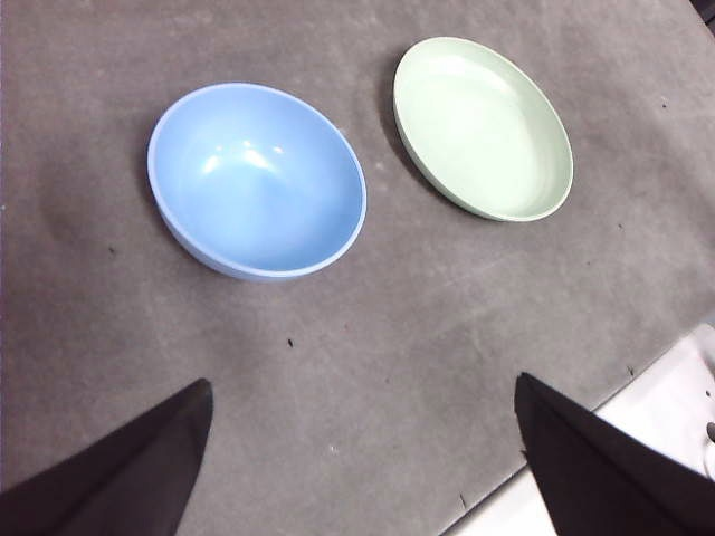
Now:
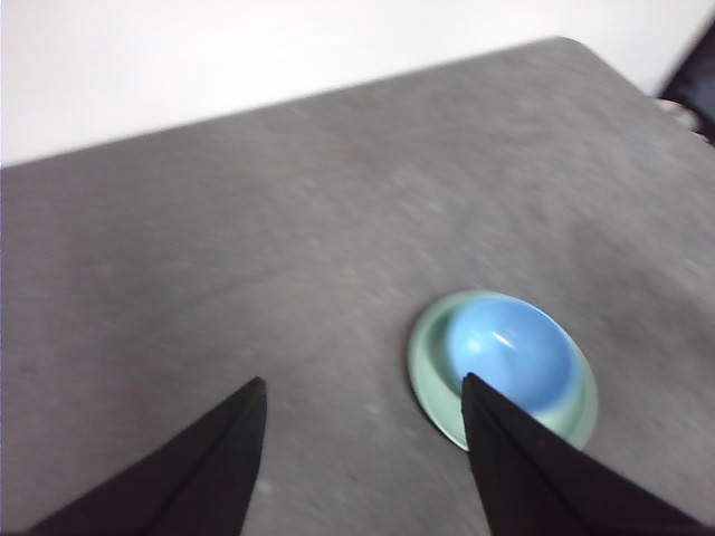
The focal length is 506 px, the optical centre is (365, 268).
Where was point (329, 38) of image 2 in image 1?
out of view
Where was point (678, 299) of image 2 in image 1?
[650, 125]
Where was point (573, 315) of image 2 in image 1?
[556, 107]
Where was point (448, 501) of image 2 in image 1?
[413, 235]
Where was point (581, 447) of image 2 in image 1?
[548, 222]
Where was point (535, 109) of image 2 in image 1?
out of view
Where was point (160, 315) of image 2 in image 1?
out of view
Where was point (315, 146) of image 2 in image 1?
out of view
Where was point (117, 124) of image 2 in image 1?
out of view
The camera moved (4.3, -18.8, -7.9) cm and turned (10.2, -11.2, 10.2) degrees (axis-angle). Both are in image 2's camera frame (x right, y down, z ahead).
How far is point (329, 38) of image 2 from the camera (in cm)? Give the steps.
Same point in image 1: out of view, so can't triangulate
Estimated depth ≈ 73.2 cm
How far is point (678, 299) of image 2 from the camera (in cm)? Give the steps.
Same point in image 1: (650, 125)
Lens distortion: small
Corrected for the turn = (650, 125) rotated by (-10.2, 11.2, -10.2) degrees = (754, 145)
Shift in y = 145 - 299 = -154 px
Pixels from centre = 145 - 268 = -123 px
Depth = (focal length * move down - pixels from centre * move ahead) / shift = (506 * (-18.8) - (-123) * (-7.9)) / (-154) = (-9512.8 - 971.7) / (-154) = -10484.5 / (-154) = 68.1 cm
